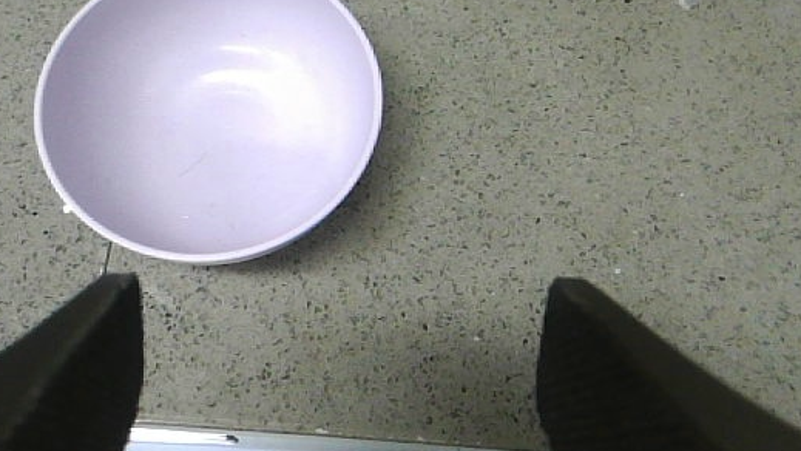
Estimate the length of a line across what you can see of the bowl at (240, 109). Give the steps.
Actual span: about 13.4 cm
Edge pixels: (34, 109), (380, 109)
Apparent span = 380 - 34 = 346 px
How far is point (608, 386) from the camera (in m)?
0.095
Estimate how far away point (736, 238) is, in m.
0.341
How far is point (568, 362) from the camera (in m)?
0.108
